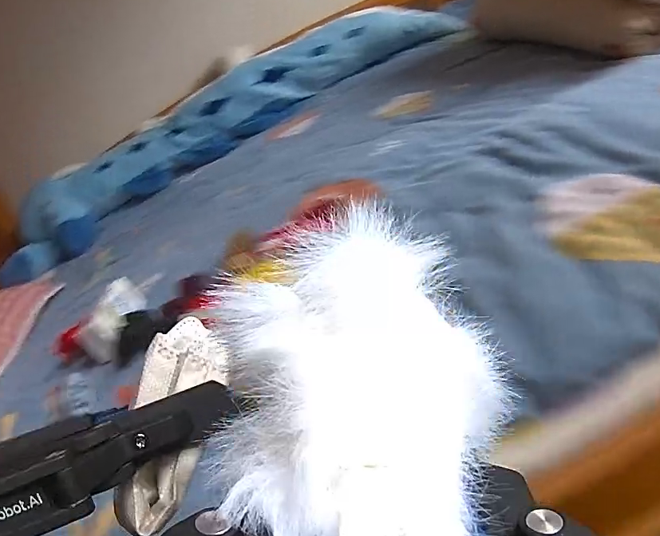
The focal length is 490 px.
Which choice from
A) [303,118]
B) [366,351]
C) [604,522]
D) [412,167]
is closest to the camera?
[366,351]

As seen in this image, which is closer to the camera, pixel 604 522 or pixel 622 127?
pixel 604 522

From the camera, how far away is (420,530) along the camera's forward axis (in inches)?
2.59

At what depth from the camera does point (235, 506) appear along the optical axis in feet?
0.256

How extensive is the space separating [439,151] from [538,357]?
1.162 ft

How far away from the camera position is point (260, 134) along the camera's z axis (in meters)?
1.224

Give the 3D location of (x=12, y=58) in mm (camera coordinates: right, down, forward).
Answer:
(-1043, -699, 1245)

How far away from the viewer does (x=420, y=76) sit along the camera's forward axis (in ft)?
3.191

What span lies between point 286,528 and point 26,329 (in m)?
1.035

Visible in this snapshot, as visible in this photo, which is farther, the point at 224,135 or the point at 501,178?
the point at 224,135

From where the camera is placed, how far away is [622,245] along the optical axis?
11.60 inches

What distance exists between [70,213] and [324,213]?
3.196 ft

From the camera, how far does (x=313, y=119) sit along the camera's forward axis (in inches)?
42.20

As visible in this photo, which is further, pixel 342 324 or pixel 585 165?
pixel 585 165

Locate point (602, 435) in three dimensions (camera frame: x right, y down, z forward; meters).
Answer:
(0.164, 0.099, 0.250)

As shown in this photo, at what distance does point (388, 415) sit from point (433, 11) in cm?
149.6

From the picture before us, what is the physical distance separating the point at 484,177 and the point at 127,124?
129.1 centimetres

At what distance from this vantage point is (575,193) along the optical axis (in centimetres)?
36.4

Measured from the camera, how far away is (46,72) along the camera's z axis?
4.239 feet

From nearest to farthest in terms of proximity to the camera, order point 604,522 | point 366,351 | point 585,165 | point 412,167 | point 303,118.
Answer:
1. point 366,351
2. point 604,522
3. point 585,165
4. point 412,167
5. point 303,118

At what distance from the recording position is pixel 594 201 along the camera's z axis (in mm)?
342

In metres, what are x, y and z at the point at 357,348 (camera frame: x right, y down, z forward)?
(0.005, 0.015, 0.089)

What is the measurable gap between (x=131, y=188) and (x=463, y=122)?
0.998 metres
